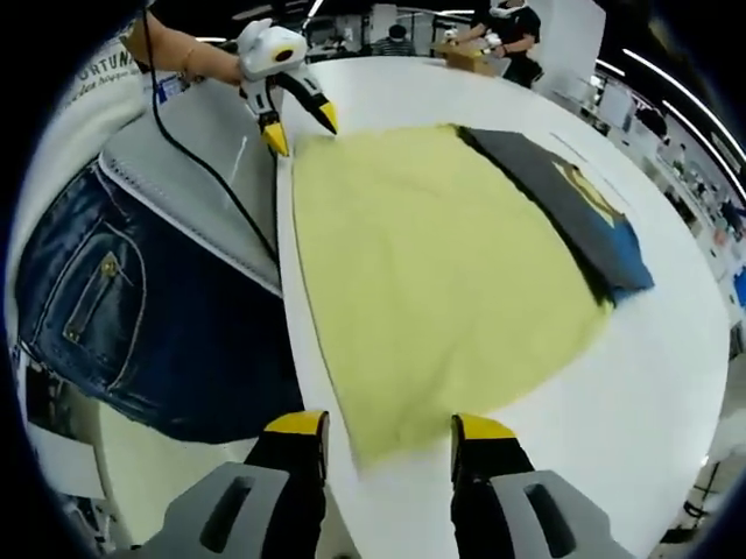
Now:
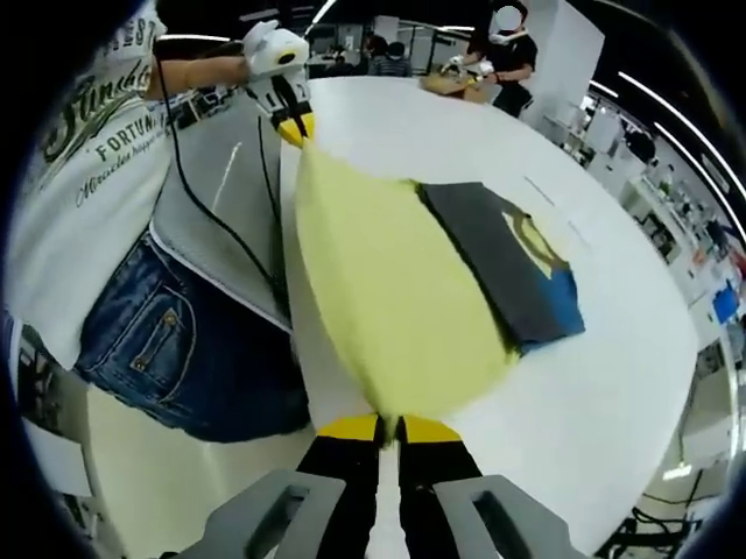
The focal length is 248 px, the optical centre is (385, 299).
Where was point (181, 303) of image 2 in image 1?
[126, 246]
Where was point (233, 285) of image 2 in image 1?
[198, 222]
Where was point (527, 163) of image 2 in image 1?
[551, 124]
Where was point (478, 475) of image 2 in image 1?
on the gripper
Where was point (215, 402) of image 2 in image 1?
[183, 392]
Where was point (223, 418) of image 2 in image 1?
[200, 415]
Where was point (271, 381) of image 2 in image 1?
[264, 366]
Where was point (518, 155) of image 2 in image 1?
[540, 117]
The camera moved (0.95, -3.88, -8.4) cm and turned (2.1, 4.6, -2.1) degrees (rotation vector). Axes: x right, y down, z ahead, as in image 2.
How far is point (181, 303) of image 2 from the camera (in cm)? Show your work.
Match in image 1: (126, 246)
Lens distortion: too large to triangulate
Depth by eye ~ 15.6 cm
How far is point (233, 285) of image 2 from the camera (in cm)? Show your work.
Match in image 1: (198, 222)
Lens distortion: too large to triangulate
Depth by eye ~ 19.9 cm
